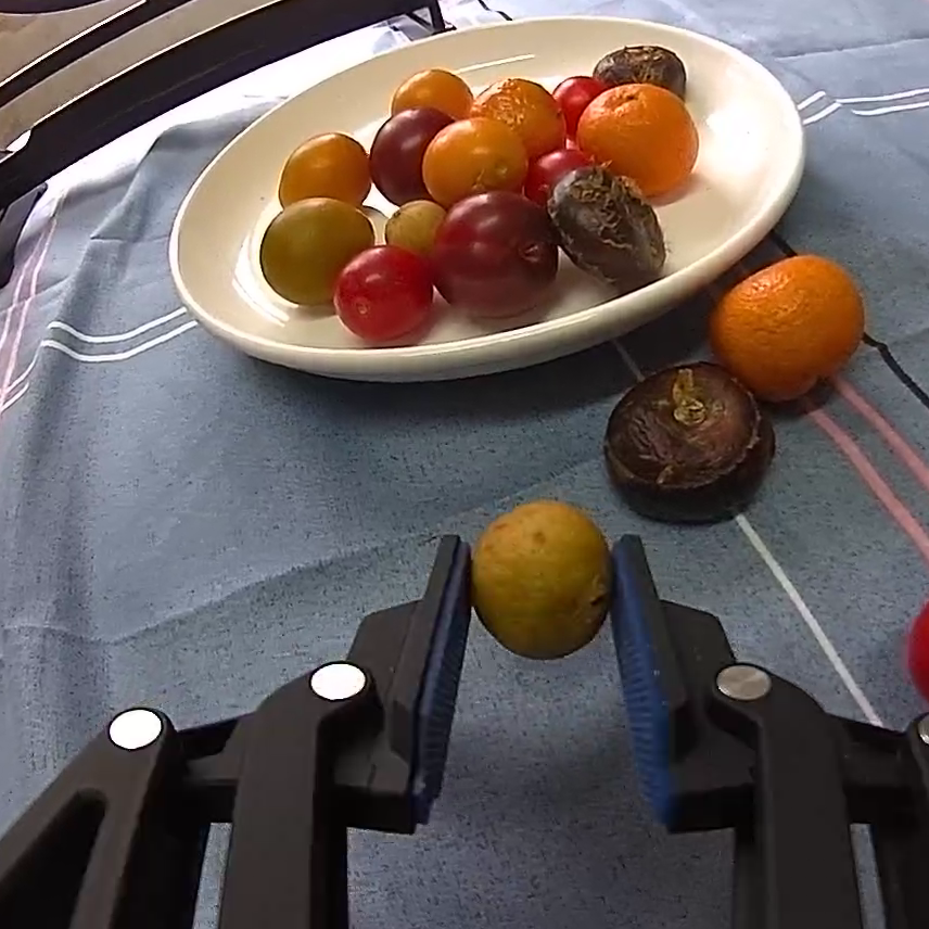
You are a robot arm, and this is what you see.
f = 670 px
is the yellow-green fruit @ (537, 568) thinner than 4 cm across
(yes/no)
Yes

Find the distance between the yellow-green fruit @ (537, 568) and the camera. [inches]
4.2

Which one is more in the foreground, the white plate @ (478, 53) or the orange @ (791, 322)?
orange

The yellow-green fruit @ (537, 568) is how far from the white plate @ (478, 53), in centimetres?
30.9

